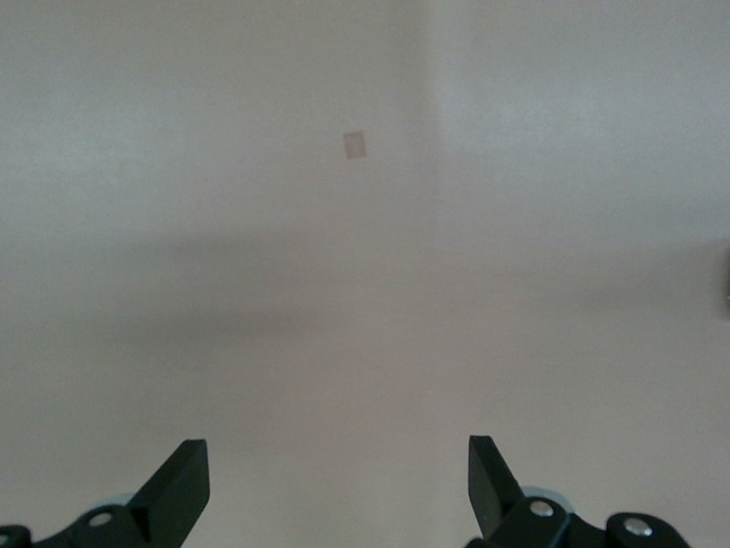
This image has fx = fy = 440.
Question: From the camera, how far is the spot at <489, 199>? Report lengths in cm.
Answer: roughly 52.9 cm

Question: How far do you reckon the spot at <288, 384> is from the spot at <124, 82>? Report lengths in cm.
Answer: roughly 41.0 cm

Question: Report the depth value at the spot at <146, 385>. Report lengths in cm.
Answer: roughly 58.7 cm

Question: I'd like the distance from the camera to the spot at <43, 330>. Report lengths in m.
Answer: roughly 0.569 m

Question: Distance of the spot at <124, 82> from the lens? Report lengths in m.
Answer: roughly 0.499 m

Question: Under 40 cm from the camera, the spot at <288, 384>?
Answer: no

